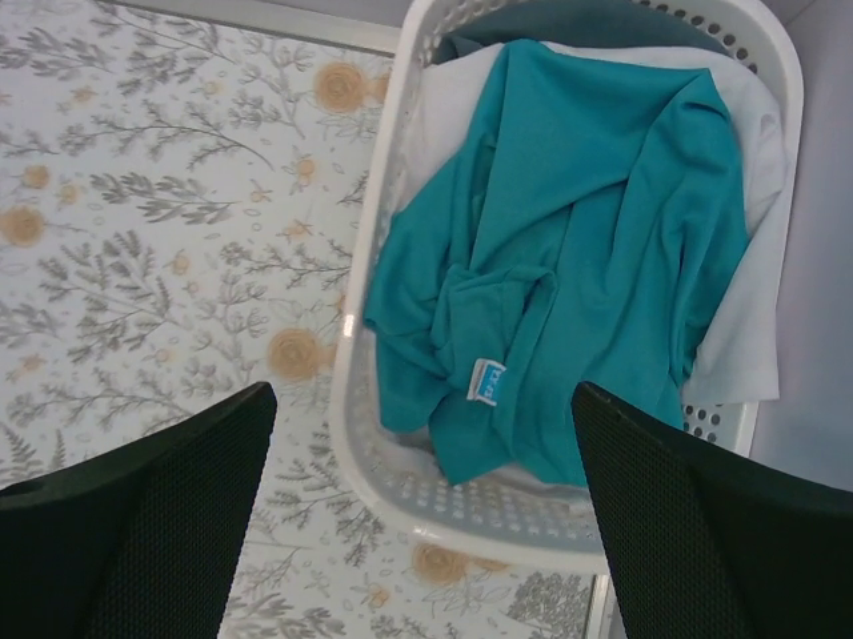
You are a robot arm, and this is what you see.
Report the distance the fabric @ (579,23) lies ahead of the fingertips along the gripper's heading.
A. 51 centimetres
B. 15 centimetres
C. 93 centimetres
D. 28 centimetres
D

How far is the teal cloth @ (573,246) from me, looking through this camera?
A. 30 centimetres
B. 111 centimetres
C. 16 centimetres
D. 58 centimetres
A

How far sideways must you move the gripper to be aligned with the teal cloth @ (573,246)?
A. 9 centimetres right
B. 9 centimetres left
A

Quick one: lateral offset from the jaws to the fabric @ (579,23)?
A. 10 centimetres left
B. 10 centimetres right
B

